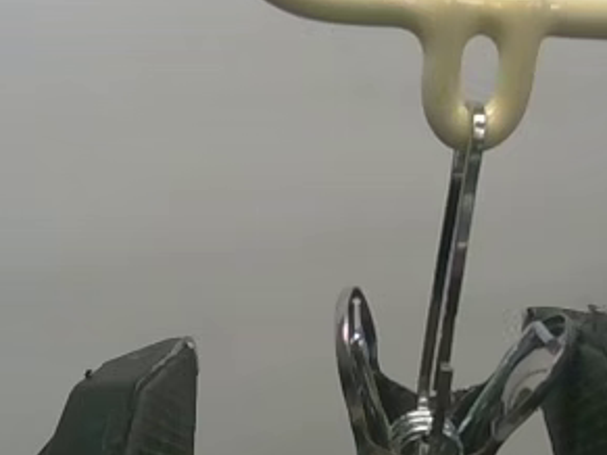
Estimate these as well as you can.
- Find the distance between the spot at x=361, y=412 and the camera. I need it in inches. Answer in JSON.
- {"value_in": 4.3}
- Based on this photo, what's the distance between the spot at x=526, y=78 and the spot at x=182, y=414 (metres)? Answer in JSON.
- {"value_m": 0.066}
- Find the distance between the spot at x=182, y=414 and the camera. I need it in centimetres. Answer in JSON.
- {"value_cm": 9.6}
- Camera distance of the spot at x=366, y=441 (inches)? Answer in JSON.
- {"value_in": 4.2}
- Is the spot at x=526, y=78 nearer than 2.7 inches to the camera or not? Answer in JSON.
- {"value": false}
